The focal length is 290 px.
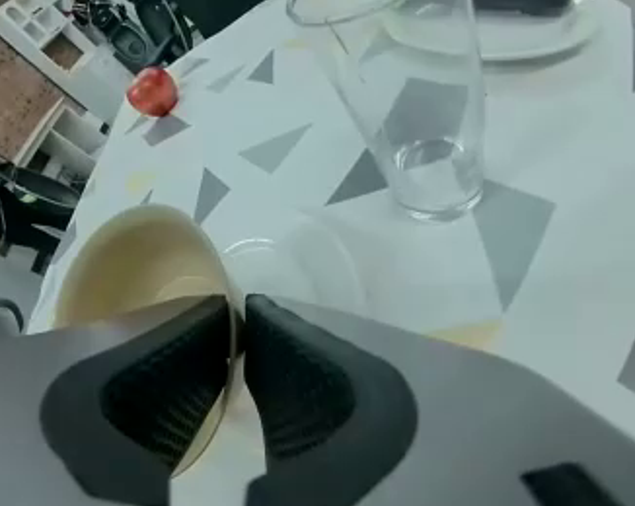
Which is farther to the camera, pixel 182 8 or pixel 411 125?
pixel 182 8

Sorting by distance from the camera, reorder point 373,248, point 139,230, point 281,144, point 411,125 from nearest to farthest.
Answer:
1. point 411,125
2. point 139,230
3. point 373,248
4. point 281,144

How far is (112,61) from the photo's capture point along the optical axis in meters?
2.29

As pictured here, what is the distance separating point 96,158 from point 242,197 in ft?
9.94

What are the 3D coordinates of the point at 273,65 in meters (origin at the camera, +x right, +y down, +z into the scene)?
(-0.044, -0.218, 0.297)

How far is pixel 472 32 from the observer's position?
7.4 cm

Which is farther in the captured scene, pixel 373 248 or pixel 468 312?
pixel 373 248

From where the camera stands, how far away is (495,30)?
0.17 meters

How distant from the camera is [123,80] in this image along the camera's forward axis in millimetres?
2444

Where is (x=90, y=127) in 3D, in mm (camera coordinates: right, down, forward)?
(-2256, -1140, 2188)

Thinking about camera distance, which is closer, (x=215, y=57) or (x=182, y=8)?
(x=215, y=57)

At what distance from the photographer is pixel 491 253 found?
0.15 metres

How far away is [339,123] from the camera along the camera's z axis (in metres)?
0.22

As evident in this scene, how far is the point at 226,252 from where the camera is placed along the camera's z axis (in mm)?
223

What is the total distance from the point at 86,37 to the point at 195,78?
3.87 m

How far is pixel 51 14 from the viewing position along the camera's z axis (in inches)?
68.22

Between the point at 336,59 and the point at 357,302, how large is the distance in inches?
4.98

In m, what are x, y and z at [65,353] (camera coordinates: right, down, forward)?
(-0.060, 0.031, 0.060)

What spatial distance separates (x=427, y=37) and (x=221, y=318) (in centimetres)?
11.2

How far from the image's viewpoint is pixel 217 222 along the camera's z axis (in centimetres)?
23.9

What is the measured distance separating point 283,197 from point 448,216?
4.48 inches

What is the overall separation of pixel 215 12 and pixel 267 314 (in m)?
1.24

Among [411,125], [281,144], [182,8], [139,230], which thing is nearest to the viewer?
[411,125]
